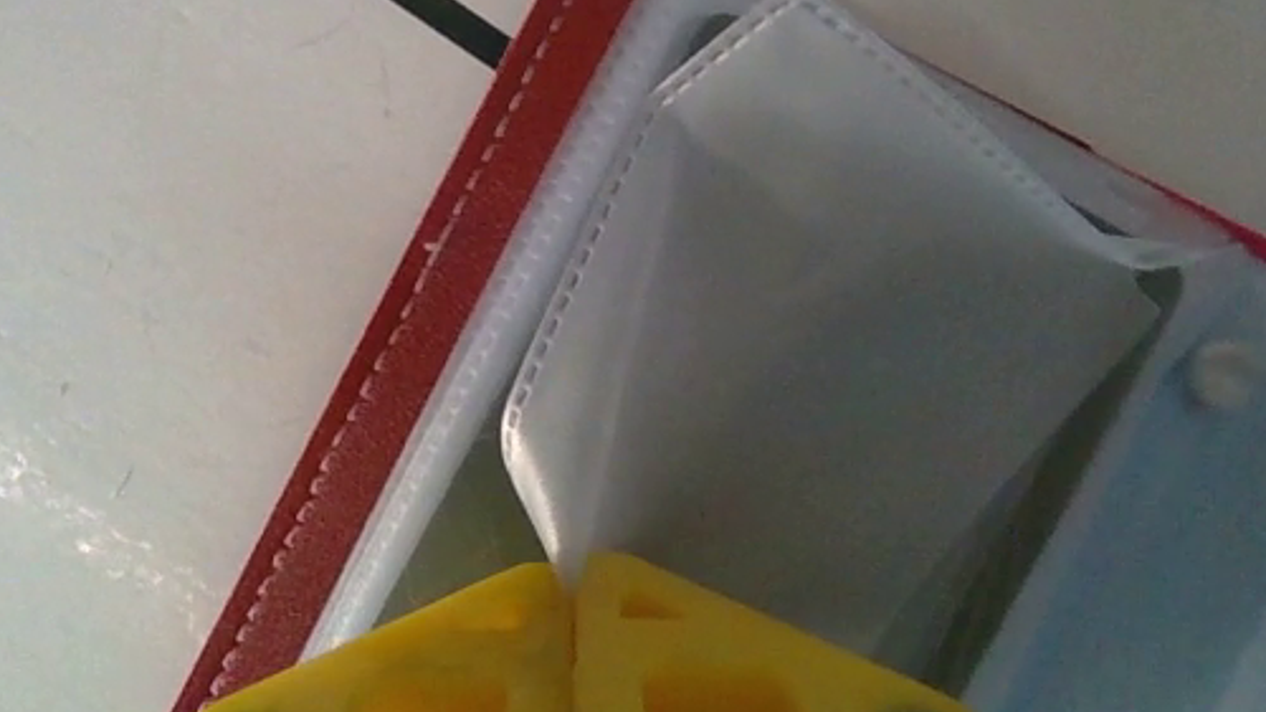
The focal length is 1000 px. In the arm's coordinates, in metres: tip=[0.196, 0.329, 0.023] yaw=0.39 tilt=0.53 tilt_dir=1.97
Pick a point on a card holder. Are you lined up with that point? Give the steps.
Card holder: at (434, 315)
Where the gripper would land: (568, 581)
Offset right in the picture ≈ -0.014 m
Offset up in the picture ≈ 0.029 m
Picture right, in the arm's axes = (cos(yaw), sin(yaw)) = (cos(0.39), sin(0.39)) = (0.925, 0.380)
Picture up, in the arm's axes = (-sin(yaw), cos(yaw)) = (-0.380, 0.925)
Move = offset right × picture right + offset up × picture up = -0.014 × (0.925, 0.380) + 0.029 × (-0.380, 0.925) = (-0.024, 0.022) m
Goal = tip + move = (0.196, 0.329) + (-0.024, 0.022) = (0.172, 0.351) m
Length of the move = √((-0.024)² + 0.022²) = 0.033 m
Lined up (within 0.02 m)? 0.033 ≥ 0.02, so no
